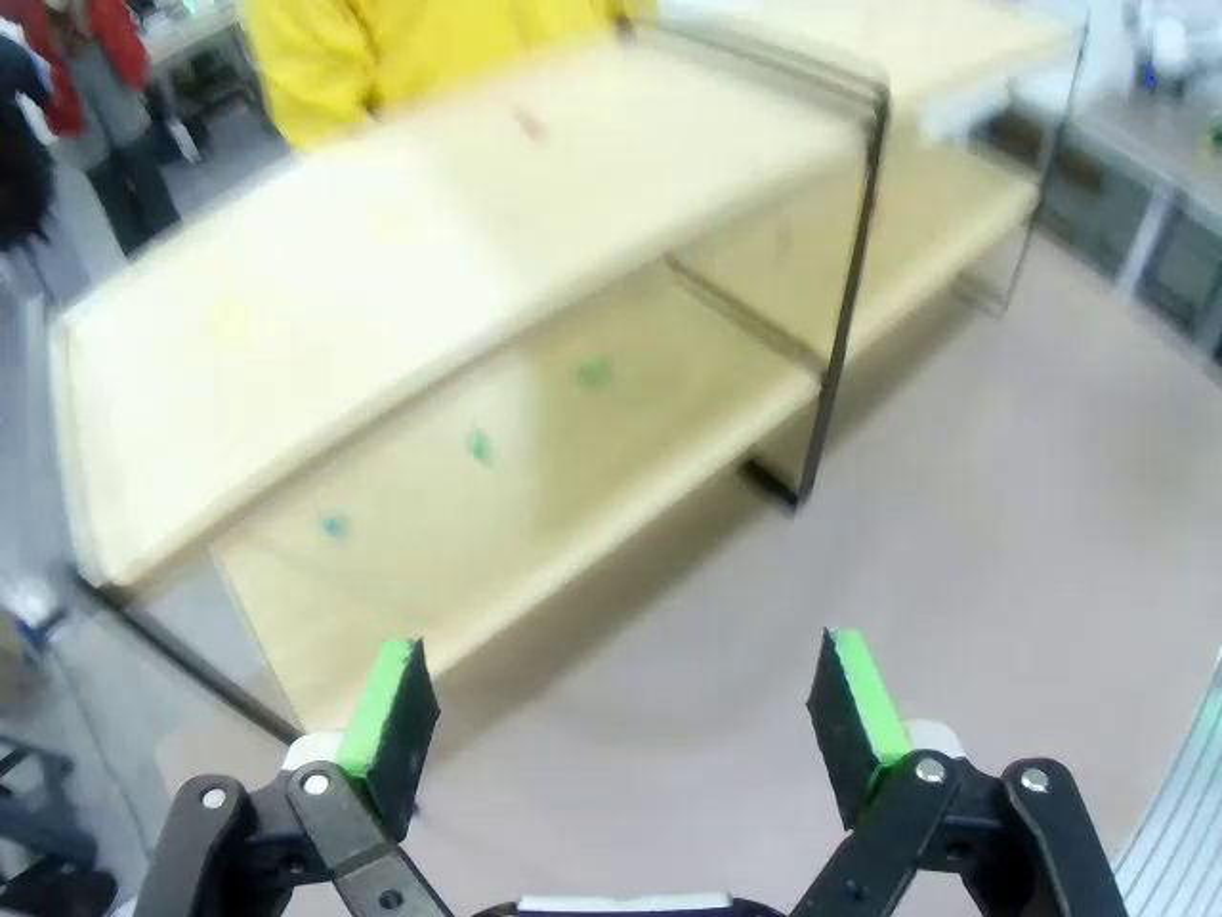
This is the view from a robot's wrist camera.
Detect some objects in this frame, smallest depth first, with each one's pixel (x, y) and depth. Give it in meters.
- wooden shelf: [352, 279], 0.262 m
- wooden shelf: [925, 50], 0.378 m
- wooden shelf: [470, 507], 0.417 m
- wooden shelf: [940, 209], 0.573 m

